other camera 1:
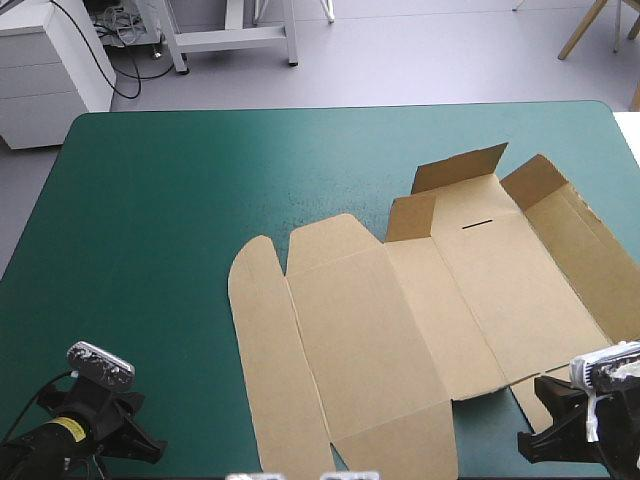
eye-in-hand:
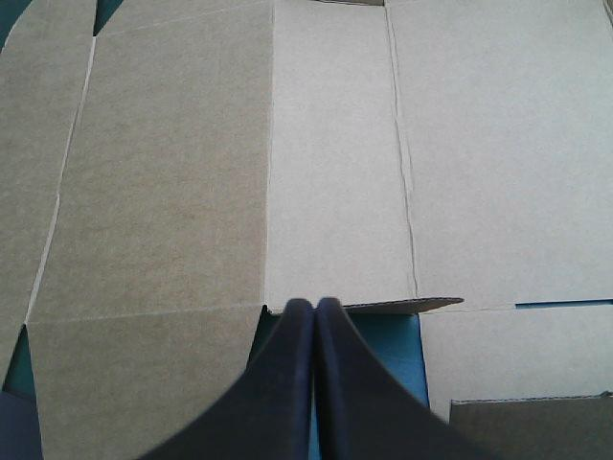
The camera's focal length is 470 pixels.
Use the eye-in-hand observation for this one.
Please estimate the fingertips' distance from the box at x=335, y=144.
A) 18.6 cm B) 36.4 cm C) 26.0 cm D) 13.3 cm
C

